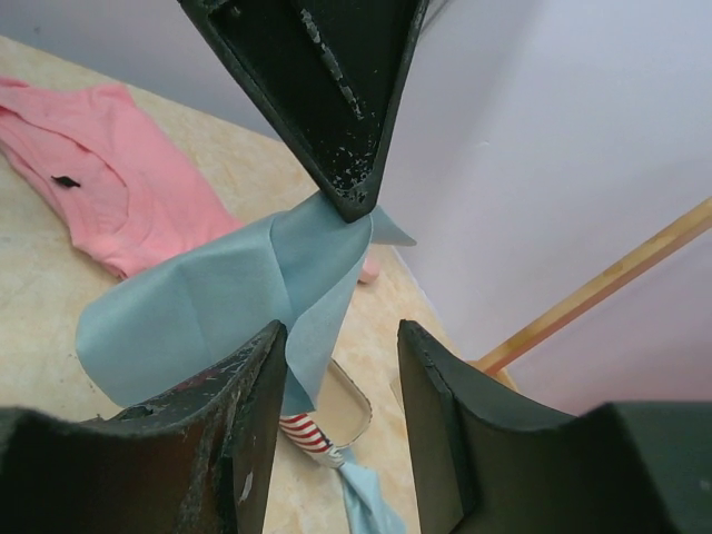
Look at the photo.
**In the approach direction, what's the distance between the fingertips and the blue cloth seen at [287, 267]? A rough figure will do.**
2 centimeters.

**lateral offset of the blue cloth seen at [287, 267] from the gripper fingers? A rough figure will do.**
Left by 2 centimeters.

